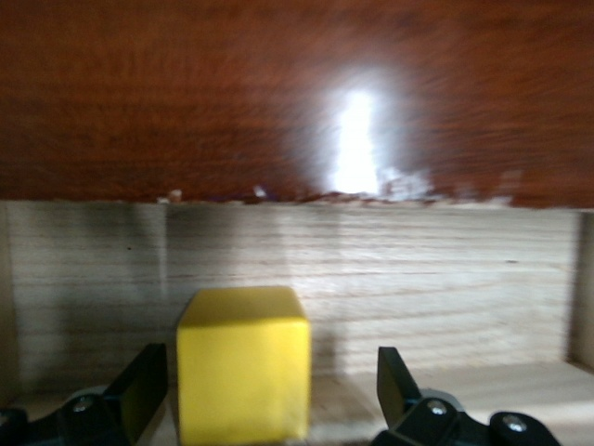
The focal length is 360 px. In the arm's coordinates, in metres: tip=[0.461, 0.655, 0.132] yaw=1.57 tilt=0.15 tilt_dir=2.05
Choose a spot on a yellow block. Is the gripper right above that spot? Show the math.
Yellow block: pixel (244, 344)
Spot straight below the gripper: (275, 355)
Error right in the picture ≈ -0.014 m
Error up in the picture ≈ 0.019 m
Picture right, in the arm's axes = (cos(yaw), sin(yaw)) = (cos(1.57), sin(1.57)) = (0.001, 1.000)
Picture up, in the arm's axes = (-sin(yaw), cos(yaw)) = (-1.000, 0.001)
Move = error right · picture right + error up · picture up = -0.014 · (0.001, 1.000) + 0.019 · (-1.000, 0.001) = (-0.019, -0.014) m
Goal = tip + move = (0.461, 0.655) + (-0.019, -0.014) = (0.442, 0.641) m
Distance to move = √((-0.019)² + (-0.014)²) = 0.024 m
Lined up (within 0.02 m)? 0.024 ≥ 0.02, so no
